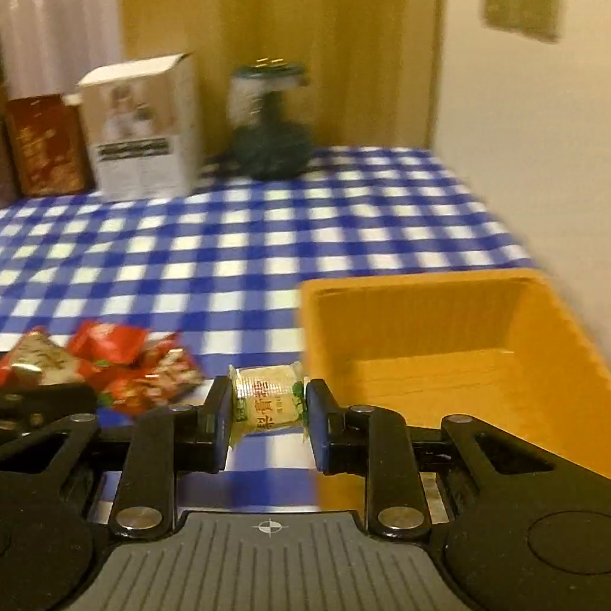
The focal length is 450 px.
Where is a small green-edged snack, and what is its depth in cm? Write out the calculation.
Location: (268, 395)
Opposite edges: (265, 367), (269, 431)
Span in the image = √((269 − 265)² + (431 − 367)²) = 64 px
Actual span ≈ 2.1 cm
Distance from the camera = focal length × actual span ÷ span in the image = 450 × 2.1 ÷ 64 = 14.8 cm
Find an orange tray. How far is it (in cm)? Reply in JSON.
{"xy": [487, 344], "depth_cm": 35.3}
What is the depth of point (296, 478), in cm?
27.5
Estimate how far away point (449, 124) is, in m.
0.656
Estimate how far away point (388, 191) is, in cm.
60.7
